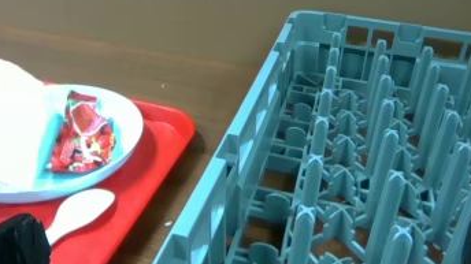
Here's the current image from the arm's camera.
the spoon at x=80, y=215 side-to-side offset from the jaws: left: 136 millimeters
remaining stroke from the jaw tips to the spoon at x=80, y=215: 196 millimeters
